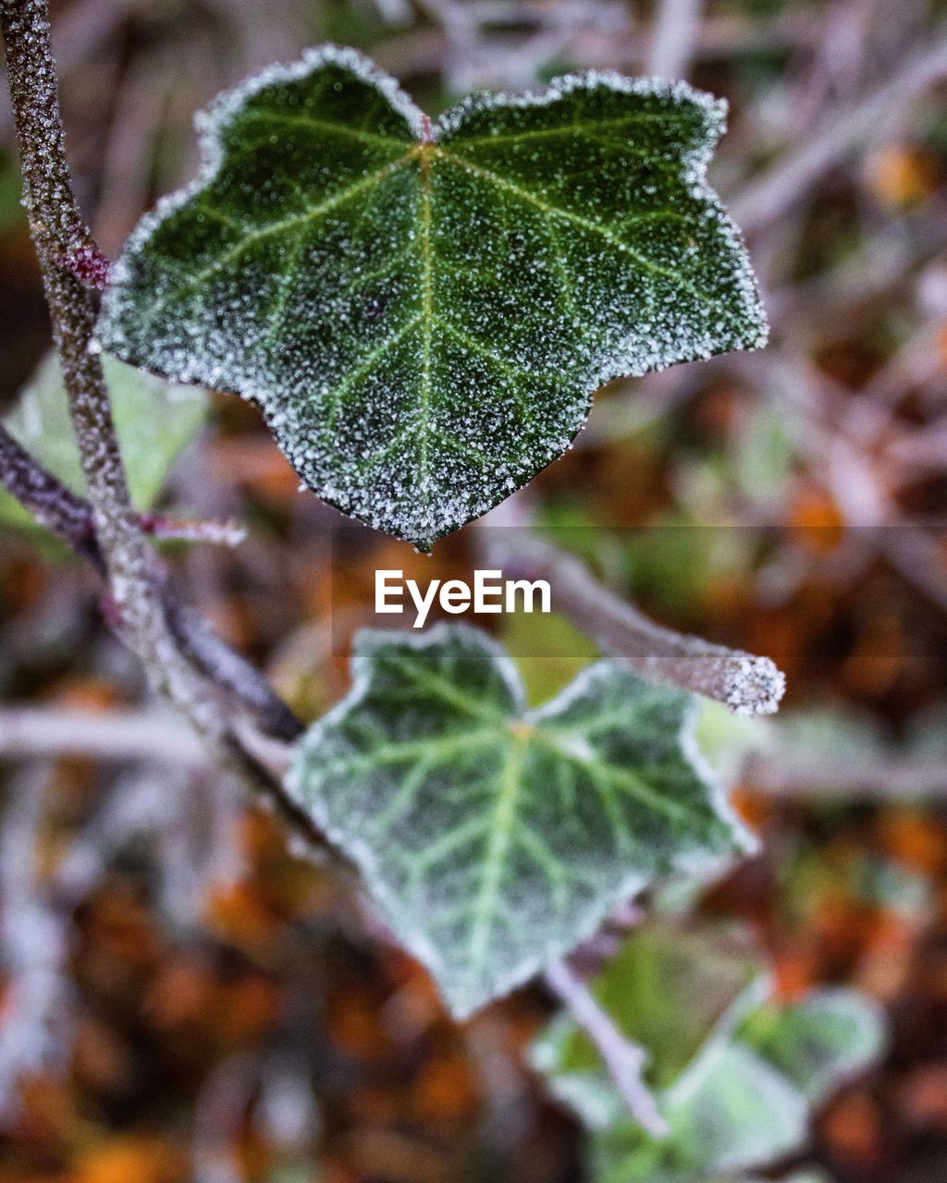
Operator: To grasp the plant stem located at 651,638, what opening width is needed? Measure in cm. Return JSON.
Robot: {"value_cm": 0.4}
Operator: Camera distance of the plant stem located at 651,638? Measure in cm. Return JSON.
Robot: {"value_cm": 14.2}
